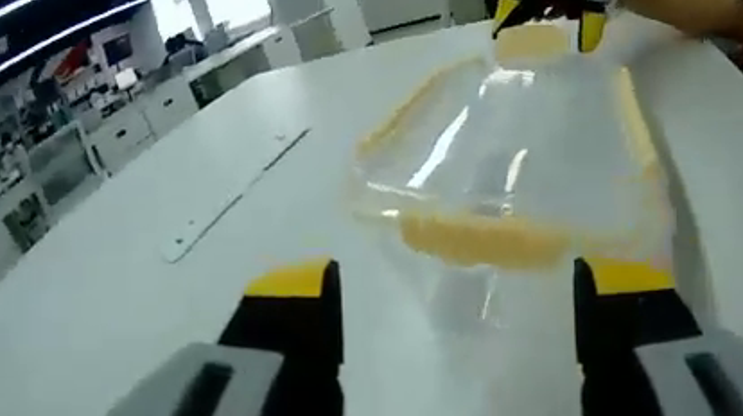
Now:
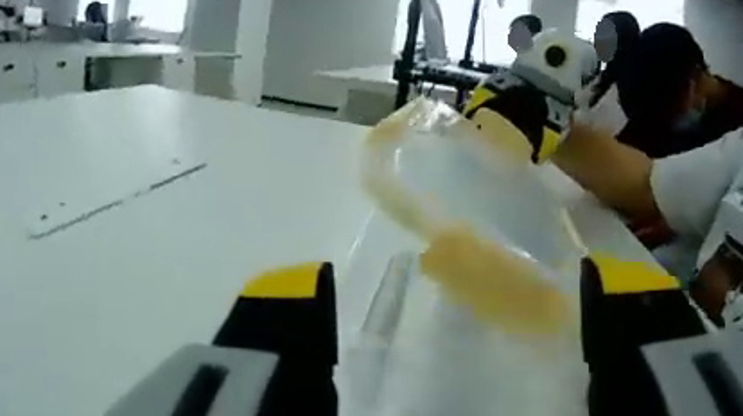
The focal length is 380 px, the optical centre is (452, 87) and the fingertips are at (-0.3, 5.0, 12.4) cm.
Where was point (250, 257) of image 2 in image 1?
[351, 208]
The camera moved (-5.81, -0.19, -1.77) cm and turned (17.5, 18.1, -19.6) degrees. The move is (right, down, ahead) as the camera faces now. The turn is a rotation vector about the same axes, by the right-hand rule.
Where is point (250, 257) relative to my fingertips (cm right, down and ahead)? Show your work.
Match in image 1: (351, 208)
Lens distortion: too large to triangulate
Estimated depth: about 26.2 cm
Right of the camera: about -16.9 cm
Down from the camera: about 14.2 cm
From the fingertips = (right, down, depth) - fingertips = (-16.9, 14.2, 26.2) - (-0.3, 5.0, 12.4) = (-16.6, 9.2, 13.8) cm
Between the fingers? no
